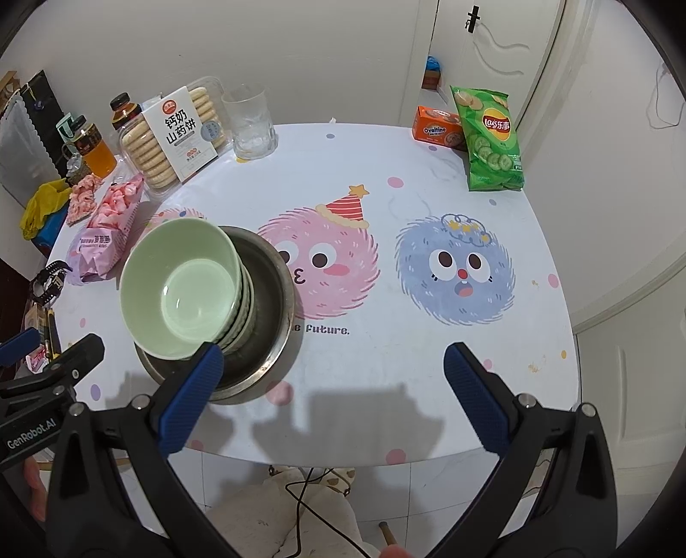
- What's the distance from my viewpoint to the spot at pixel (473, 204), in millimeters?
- roughly 364 millimeters
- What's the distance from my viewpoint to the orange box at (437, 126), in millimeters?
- roughly 394 millimeters
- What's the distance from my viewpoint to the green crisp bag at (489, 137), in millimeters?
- roughly 327 millimeters
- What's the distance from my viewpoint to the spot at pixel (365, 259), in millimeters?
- roughly 317 millimeters
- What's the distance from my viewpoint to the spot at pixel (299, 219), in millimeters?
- roughly 343 millimeters
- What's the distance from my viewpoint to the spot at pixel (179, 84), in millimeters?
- roughly 743 millimeters
